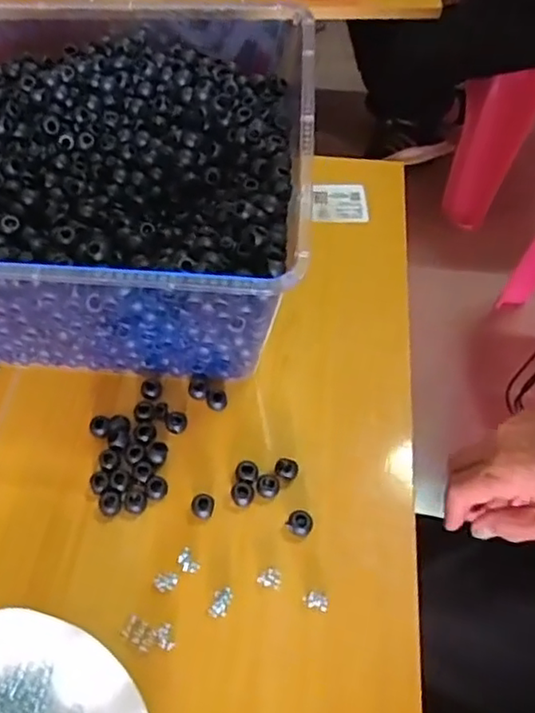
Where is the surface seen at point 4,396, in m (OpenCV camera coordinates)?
(-0.199, 0.030, 0.447)

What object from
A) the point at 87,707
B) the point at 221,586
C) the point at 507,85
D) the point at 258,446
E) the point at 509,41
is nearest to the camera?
the point at 87,707

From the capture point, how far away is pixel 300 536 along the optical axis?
40.6 cm

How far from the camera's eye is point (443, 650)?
1.512ft

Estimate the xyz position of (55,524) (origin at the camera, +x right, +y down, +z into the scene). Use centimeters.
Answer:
(-14.2, 11.1, 40.4)

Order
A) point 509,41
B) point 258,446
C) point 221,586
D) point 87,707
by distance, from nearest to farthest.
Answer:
point 87,707
point 221,586
point 258,446
point 509,41

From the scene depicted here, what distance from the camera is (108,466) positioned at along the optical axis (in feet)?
1.37

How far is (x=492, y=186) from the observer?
1.17m

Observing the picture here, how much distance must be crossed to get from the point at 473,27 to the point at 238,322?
3.067 feet

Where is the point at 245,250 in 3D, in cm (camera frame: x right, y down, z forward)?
(-1.5, -6.8, 39.1)

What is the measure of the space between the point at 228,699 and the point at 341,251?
0.35 m

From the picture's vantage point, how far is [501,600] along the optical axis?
0.48 meters

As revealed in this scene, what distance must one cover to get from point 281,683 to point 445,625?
0.516ft

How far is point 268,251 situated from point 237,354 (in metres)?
0.08

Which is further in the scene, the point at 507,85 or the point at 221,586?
the point at 507,85

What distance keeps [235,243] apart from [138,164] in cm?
12.6

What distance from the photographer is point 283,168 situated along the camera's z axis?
422 mm

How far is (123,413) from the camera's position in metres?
0.45

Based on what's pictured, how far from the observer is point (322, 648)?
374mm

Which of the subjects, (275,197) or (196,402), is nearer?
(275,197)

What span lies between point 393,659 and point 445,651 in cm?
10.7

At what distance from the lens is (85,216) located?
416 mm

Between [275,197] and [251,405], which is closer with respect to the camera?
[275,197]
